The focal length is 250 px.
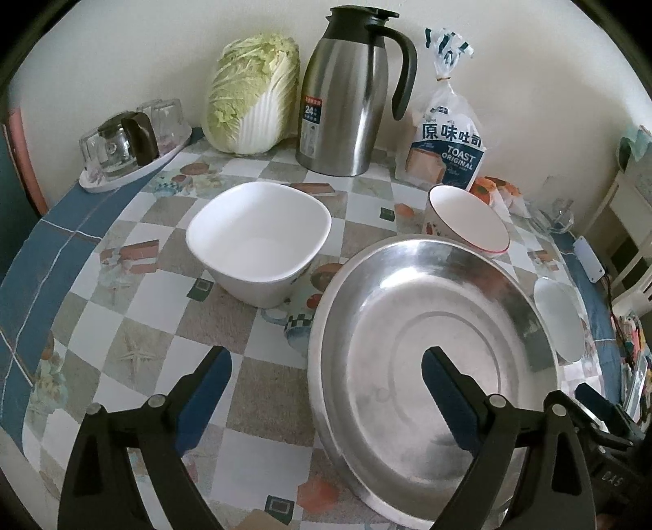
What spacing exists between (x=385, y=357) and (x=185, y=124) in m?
0.563

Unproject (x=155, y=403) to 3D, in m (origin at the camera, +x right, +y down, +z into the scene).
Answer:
(-0.057, 0.041, 0.062)

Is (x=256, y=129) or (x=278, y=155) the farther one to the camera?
(x=278, y=155)

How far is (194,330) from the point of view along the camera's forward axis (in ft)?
0.633

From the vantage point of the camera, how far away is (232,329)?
200 millimetres

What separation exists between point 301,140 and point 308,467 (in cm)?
40.3

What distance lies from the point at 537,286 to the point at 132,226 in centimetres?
50.9

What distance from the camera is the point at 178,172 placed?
325 mm

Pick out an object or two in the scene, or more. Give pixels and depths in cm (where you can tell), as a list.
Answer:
- round white bowl [558,321]
- cabbage [252,86]: 25.3 cm
- square white bowl [259,240]: 26.2 cm
- steel thermos jug [346,94]: 26.7 cm
- strawberry bowl [468,222]: 28.8 cm
- large steel plate [432,317]: 19.8 cm

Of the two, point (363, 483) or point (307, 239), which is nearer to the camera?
point (363, 483)

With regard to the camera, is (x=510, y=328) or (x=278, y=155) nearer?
(x=510, y=328)

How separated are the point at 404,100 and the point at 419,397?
1.057ft

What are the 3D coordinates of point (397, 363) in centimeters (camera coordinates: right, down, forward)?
(5.2, 6.1, 17.0)

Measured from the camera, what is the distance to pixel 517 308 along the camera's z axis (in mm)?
195

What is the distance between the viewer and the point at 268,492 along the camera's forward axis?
127 millimetres

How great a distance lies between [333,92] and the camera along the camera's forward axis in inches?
10.49

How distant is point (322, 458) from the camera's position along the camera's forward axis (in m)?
0.149

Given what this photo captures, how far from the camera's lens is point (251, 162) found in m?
0.359
